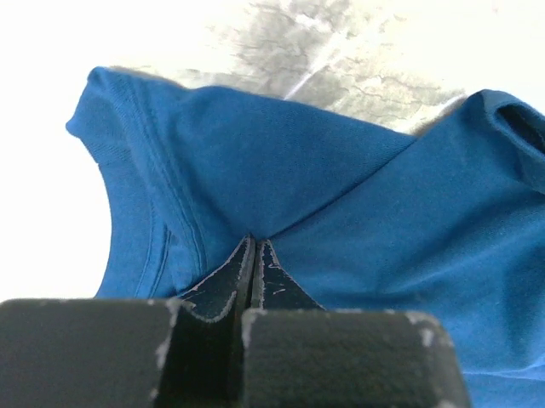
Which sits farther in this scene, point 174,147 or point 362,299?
point 362,299

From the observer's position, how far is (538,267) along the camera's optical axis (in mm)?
170

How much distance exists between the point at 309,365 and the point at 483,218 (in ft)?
0.54

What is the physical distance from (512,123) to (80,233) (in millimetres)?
201

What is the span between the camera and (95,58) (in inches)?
4.78

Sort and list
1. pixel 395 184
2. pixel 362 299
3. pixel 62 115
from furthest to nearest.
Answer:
pixel 362 299, pixel 395 184, pixel 62 115

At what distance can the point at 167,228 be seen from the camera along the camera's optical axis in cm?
15.3

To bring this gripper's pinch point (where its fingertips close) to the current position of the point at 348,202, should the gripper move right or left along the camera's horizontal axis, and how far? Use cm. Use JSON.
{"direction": "right", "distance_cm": 4.1}

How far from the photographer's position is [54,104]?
0.13m

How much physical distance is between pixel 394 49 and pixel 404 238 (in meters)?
0.09

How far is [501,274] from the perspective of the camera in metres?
0.17

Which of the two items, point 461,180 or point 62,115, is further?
point 461,180

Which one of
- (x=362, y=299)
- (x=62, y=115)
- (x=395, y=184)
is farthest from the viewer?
(x=362, y=299)

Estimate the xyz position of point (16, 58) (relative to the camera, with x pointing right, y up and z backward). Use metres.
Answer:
(-0.092, 0.053, -0.119)

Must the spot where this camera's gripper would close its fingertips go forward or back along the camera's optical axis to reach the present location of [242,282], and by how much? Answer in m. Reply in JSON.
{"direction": "back", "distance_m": 0.056}

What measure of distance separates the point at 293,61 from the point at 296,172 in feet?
0.15

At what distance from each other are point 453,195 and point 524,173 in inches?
1.22

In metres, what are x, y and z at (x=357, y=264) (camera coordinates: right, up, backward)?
(0.043, -0.030, -0.168)

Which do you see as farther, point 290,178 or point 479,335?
point 479,335

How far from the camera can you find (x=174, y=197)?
0.459 feet

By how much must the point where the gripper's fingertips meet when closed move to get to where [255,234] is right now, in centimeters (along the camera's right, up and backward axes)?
(-0.2, 0.5, -0.6)

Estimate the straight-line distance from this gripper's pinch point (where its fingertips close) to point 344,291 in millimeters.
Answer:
58

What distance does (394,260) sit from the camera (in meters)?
0.17

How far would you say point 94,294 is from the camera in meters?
0.18

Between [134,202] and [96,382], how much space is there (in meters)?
0.13

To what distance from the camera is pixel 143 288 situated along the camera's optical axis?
0.17 m

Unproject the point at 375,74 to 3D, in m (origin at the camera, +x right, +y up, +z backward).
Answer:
(0.042, 0.054, -0.135)
